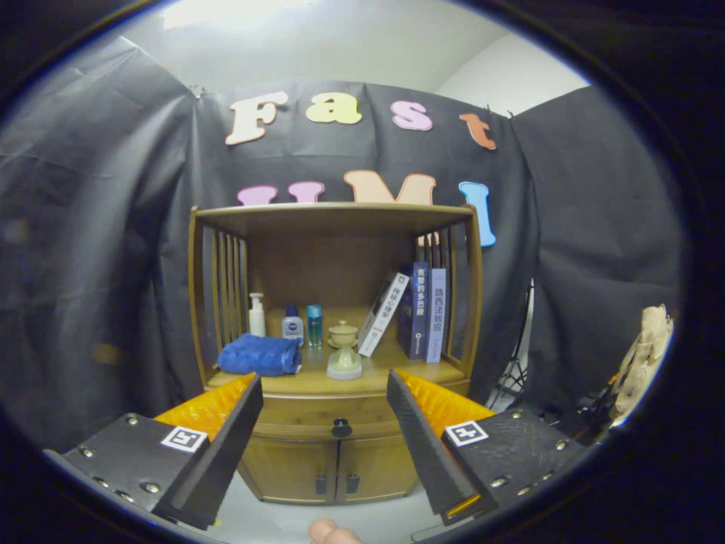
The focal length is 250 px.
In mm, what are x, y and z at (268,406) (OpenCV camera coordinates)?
(-165, 289, 370)

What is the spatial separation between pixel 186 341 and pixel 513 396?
1741mm

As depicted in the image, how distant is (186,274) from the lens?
68.5 cm

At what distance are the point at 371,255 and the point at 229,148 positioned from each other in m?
0.760

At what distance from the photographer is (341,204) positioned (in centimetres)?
42.0

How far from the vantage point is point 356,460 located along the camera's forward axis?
0.392 m

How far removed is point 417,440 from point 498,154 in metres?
1.371

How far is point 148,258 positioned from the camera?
1.980 ft

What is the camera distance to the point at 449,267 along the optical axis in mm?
563

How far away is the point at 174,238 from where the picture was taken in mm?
678

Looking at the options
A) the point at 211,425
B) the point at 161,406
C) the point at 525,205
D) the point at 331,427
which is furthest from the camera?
the point at 525,205

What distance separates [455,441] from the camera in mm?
63

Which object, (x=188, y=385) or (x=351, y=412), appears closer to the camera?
(x=351, y=412)

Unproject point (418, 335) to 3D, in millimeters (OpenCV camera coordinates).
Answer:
(139, 170, 567)

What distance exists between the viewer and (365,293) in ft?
2.536

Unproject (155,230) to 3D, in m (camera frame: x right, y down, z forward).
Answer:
(-0.707, -0.179, 0.625)

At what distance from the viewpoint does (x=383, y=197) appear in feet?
2.733

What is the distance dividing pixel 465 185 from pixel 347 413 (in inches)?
39.44

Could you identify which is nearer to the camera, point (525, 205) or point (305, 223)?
point (305, 223)

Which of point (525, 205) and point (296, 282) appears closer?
point (296, 282)

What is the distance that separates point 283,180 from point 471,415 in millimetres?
906

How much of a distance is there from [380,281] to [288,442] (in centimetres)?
58.0

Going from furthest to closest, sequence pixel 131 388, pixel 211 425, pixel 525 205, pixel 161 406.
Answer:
pixel 525 205
pixel 161 406
pixel 131 388
pixel 211 425
